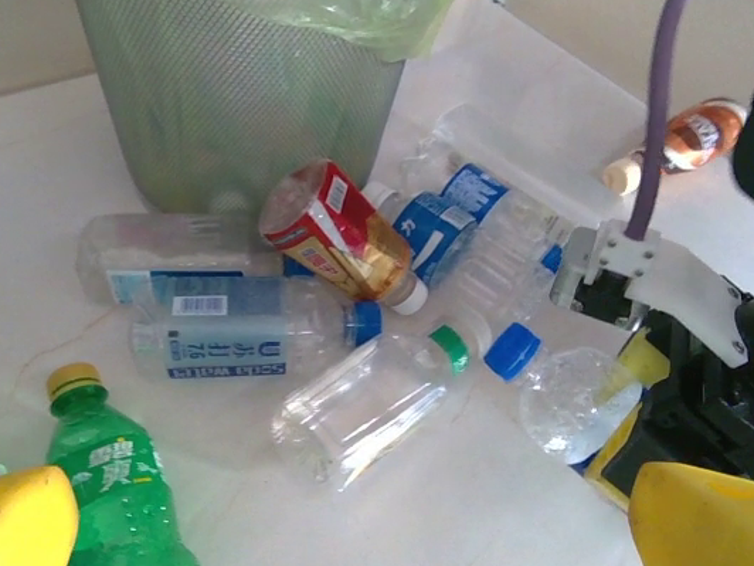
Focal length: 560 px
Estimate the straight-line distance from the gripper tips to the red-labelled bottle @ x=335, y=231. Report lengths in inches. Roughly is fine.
~10 inches
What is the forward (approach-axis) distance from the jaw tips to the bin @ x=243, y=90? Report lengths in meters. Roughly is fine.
~0.27 meters
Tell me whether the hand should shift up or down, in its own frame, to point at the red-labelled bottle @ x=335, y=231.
Down
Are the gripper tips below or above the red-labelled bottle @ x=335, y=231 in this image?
Below
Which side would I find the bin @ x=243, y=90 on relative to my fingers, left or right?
Left
